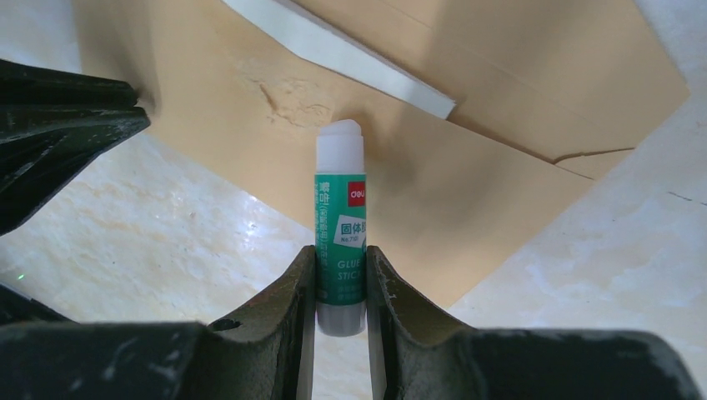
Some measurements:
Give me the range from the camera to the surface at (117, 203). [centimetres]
24.2 centimetres

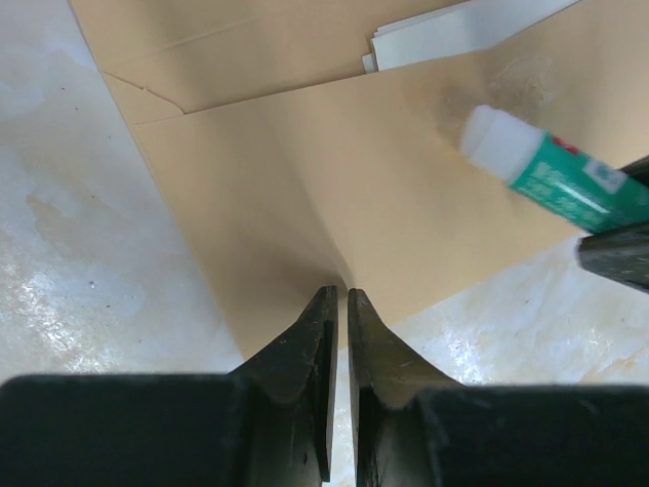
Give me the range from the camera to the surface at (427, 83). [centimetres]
14.0 centimetres

